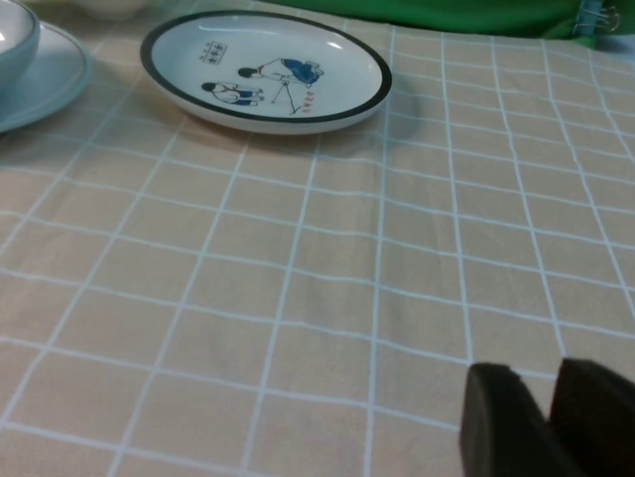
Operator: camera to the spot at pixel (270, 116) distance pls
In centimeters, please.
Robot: about 40.3 centimeters
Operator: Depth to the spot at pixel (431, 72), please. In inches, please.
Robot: about 21.4 inches
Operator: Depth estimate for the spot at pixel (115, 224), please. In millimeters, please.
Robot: about 337 millimeters
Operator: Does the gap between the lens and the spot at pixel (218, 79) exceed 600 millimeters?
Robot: no
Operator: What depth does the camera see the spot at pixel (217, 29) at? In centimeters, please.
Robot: about 51.7 centimeters
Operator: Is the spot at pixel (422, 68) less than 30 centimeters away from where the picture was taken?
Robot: no
